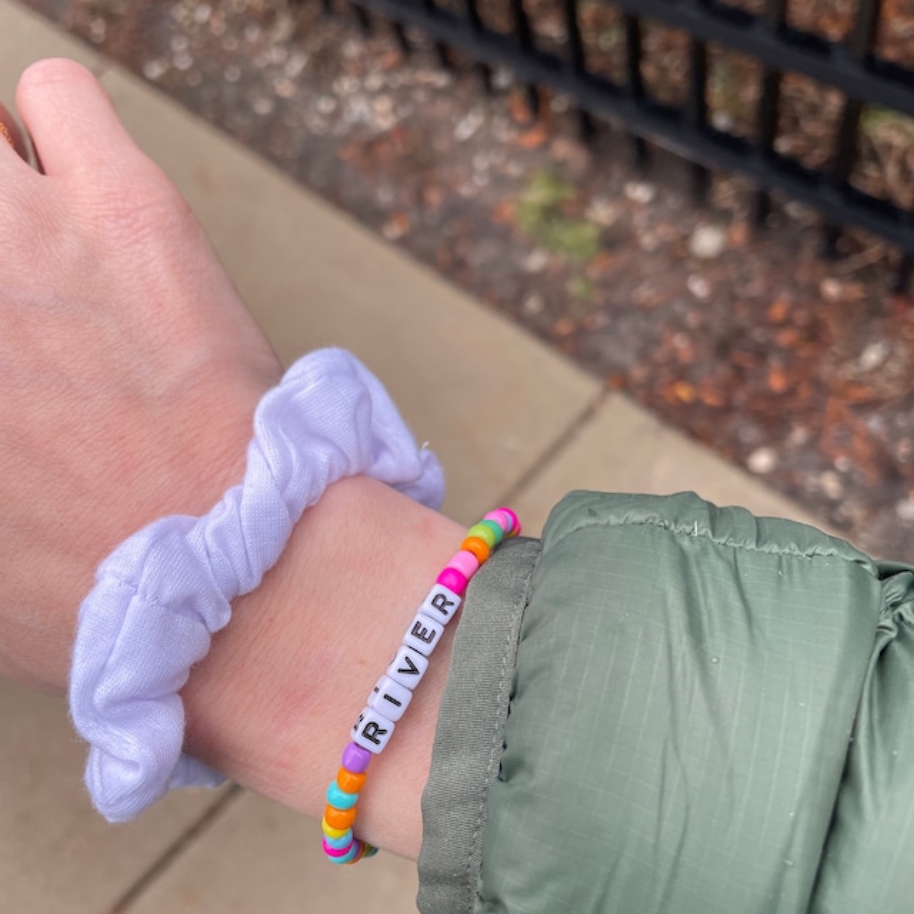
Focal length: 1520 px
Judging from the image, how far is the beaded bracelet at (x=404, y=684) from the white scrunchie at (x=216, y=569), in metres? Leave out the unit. 0.037
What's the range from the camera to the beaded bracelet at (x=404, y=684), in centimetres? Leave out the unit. 25.2
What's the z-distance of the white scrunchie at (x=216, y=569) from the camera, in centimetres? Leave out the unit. 24.7
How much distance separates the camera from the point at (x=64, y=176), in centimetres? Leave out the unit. 27.5
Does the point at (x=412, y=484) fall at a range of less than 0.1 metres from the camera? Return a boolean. False
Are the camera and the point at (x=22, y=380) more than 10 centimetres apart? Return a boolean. True
